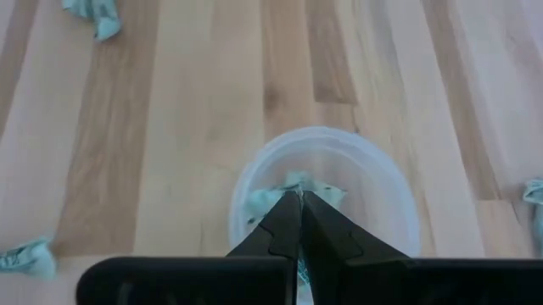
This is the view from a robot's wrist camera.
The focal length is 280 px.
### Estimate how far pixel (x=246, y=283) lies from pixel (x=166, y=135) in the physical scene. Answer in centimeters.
Roughly 18.6 cm.

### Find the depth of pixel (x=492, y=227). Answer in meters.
Estimated at 0.225 m.

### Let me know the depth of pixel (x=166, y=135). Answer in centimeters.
Depth: 20.3 cm.

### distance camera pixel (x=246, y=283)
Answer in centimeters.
Close to 3.6 cm.

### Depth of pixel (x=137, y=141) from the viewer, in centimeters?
The depth is 19.8 cm.

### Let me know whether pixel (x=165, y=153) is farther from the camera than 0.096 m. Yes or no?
yes

